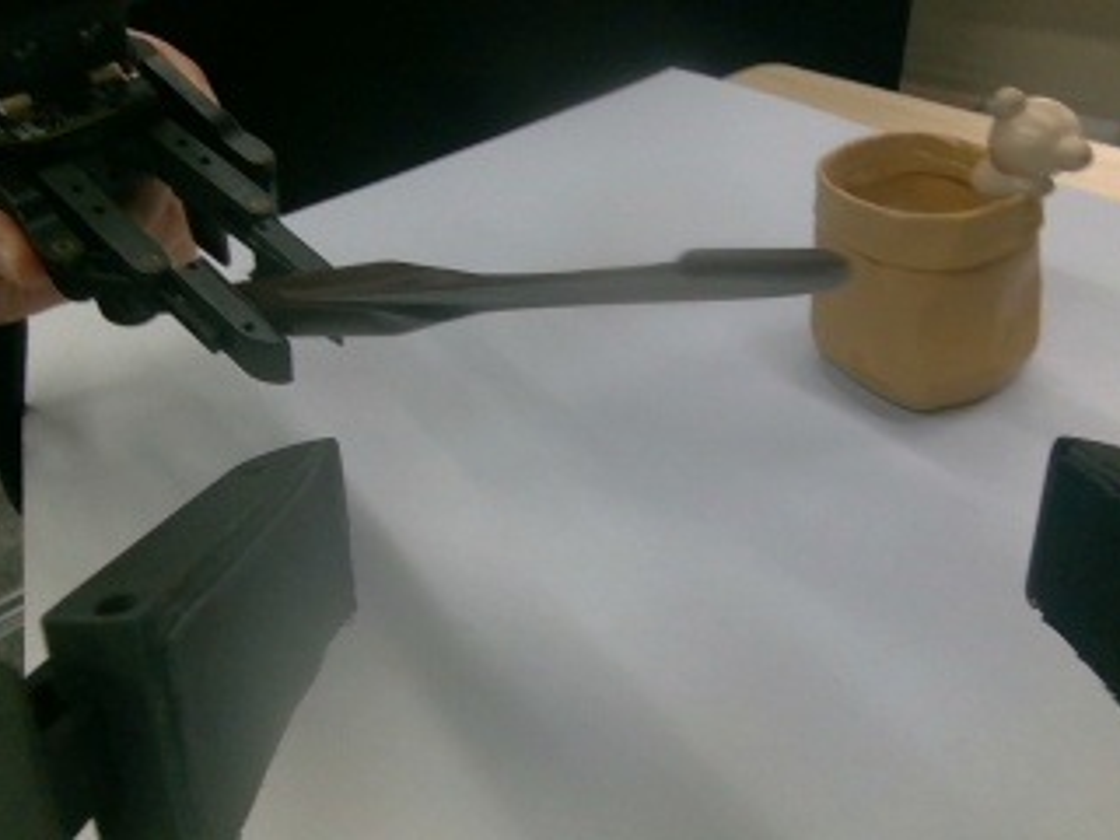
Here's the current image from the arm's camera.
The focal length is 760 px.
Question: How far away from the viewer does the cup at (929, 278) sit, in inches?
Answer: Approx. 9.8 in

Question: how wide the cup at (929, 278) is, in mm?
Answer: Approx. 64 mm

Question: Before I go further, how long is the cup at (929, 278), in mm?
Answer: Approx. 107 mm

